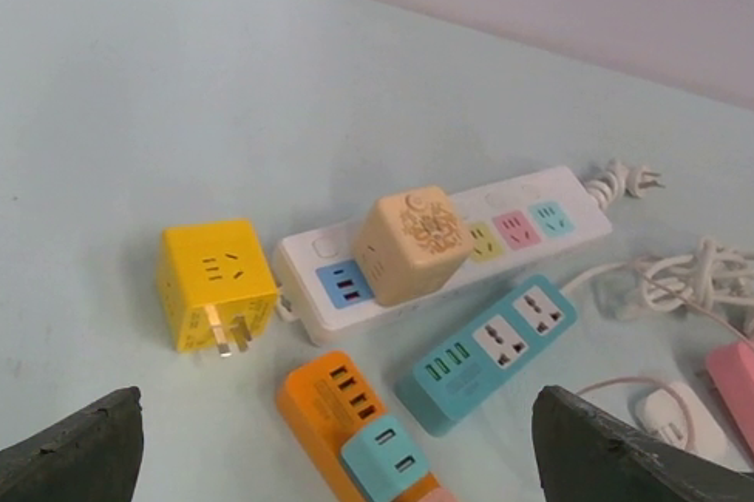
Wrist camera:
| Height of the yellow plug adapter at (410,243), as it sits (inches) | 3.6 |
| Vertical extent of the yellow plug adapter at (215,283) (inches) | 2.3 |
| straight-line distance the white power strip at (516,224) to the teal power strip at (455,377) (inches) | 6.5 |
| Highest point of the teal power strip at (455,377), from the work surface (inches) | 1.2 |
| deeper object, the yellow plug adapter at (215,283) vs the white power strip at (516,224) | white power strip |
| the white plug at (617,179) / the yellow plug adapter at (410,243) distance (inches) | 11.9 |
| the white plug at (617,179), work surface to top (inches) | 1.2 |
